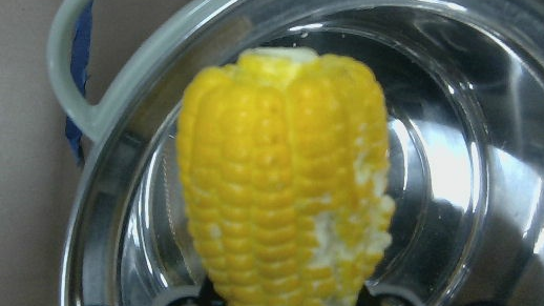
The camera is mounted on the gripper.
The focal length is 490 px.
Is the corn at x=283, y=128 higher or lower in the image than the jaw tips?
higher
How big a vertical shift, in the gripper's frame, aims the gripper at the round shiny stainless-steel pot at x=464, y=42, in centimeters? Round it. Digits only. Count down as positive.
-7
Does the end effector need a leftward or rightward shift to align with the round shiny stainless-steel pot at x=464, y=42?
right
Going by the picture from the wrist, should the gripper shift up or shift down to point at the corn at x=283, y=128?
up
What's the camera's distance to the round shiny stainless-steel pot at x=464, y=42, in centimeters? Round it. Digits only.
21
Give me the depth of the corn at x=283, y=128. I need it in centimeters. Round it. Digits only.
12
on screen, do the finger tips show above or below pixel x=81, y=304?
above
